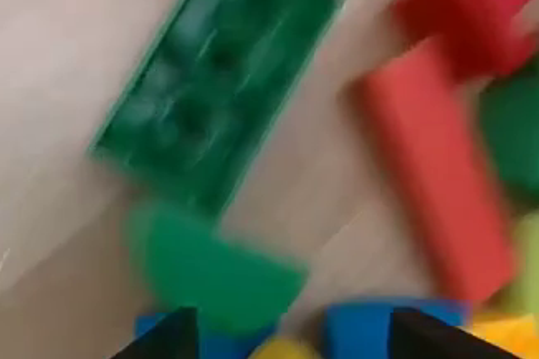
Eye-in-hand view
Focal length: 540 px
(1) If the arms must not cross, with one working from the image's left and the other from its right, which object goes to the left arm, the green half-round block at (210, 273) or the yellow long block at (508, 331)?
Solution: the green half-round block
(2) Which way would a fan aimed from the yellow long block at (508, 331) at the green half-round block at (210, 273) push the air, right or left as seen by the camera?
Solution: left
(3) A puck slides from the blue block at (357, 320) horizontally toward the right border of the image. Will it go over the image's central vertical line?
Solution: no
